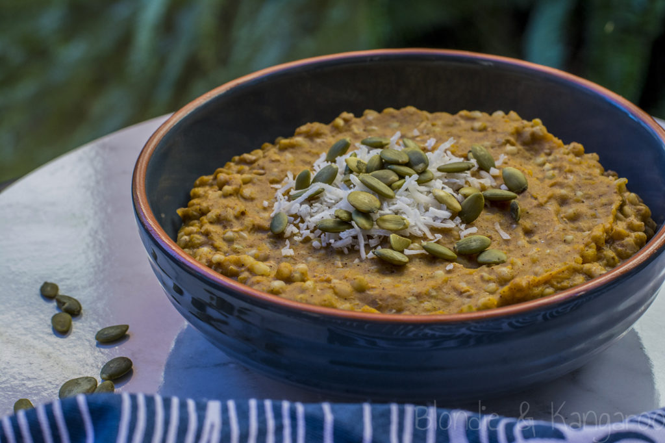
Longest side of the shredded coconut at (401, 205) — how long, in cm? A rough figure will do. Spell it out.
Six centimetres
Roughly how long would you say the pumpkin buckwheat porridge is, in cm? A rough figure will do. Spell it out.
Thirteen centimetres
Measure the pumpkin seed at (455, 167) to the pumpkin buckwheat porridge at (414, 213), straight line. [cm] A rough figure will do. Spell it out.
Three centimetres
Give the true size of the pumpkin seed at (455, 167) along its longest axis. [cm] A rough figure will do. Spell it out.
One centimetre
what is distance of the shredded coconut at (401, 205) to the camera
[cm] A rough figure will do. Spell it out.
Thirty centimetres
